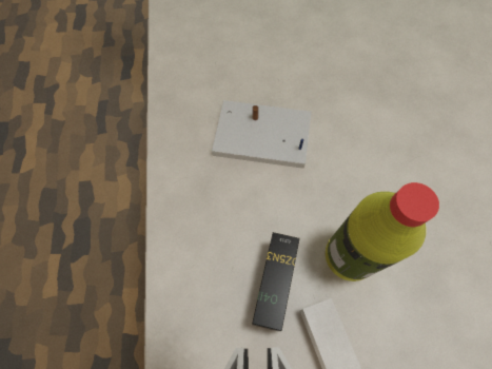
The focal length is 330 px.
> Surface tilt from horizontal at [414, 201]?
0°
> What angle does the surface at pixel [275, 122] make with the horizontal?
0°
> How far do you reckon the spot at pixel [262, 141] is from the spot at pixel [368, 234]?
21.5 centimetres
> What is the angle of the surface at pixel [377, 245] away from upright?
28°
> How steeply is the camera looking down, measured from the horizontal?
65°
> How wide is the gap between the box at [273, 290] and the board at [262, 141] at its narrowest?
10.7 centimetres
